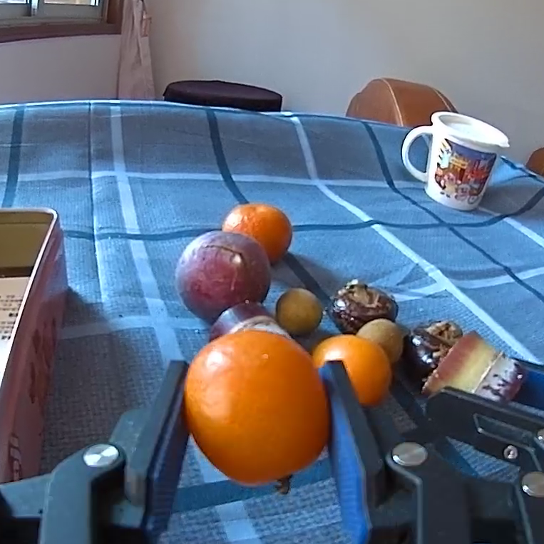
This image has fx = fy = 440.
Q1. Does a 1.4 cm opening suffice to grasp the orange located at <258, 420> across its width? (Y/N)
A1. N

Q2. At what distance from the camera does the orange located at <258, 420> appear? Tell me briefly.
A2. The camera sees the orange located at <258, 420> at a depth of 91 mm.

